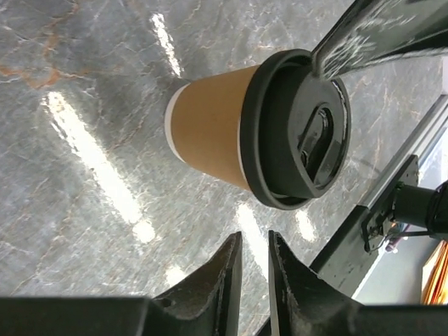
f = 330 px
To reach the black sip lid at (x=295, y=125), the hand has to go right.
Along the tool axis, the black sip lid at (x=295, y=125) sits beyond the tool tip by 0.047 metres.
